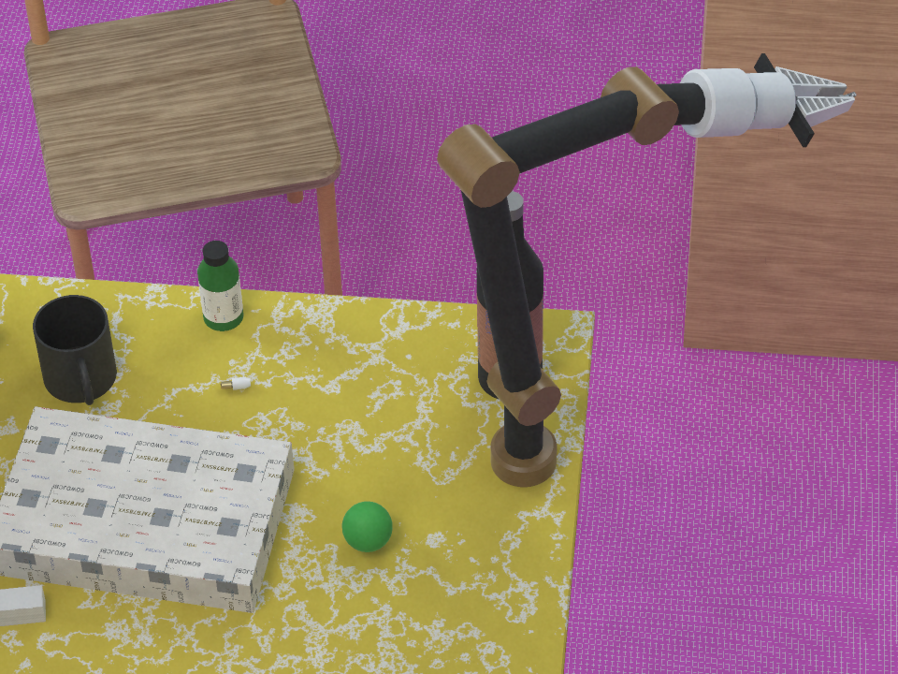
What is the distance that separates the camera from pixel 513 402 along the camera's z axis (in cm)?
306.5

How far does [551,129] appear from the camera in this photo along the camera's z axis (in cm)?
282.5

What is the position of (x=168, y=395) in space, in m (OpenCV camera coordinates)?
(-0.330, 0.069, 3.270)

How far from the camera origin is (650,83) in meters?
2.929

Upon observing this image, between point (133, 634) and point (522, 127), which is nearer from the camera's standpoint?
point (522, 127)

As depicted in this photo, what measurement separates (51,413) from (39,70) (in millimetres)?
1260

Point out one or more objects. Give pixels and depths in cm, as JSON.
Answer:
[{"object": "box", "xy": [143, 508], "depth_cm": 309.6}, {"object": "plug", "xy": [236, 384], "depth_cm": 326.4}]

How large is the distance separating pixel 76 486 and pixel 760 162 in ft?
4.784

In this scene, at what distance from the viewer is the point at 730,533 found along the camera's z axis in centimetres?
429.4

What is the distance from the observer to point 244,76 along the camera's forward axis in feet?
14.148

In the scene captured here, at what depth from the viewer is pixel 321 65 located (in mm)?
4987

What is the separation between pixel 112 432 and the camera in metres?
3.167

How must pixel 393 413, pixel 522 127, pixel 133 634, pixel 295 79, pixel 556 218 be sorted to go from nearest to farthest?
pixel 522 127 → pixel 133 634 → pixel 393 413 → pixel 295 79 → pixel 556 218

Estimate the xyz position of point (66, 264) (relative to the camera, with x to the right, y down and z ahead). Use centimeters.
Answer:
(-64.5, -12.2, 468.4)

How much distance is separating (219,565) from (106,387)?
333mm

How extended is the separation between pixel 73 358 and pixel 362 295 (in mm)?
1455

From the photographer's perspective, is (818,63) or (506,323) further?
(818,63)

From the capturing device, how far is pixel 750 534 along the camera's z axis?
168.99 inches
